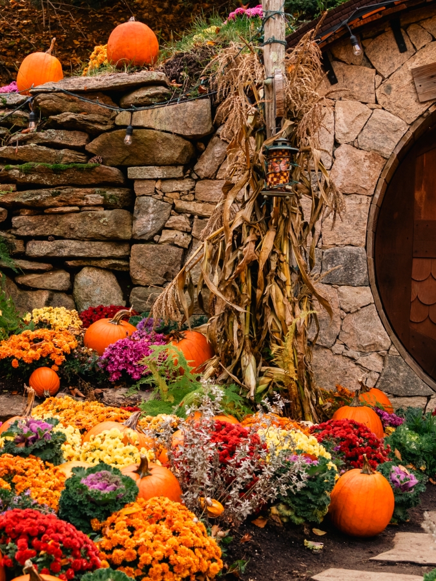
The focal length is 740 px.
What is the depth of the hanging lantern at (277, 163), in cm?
413.3
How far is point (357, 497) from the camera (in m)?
3.295
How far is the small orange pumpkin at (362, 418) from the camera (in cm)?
444.1
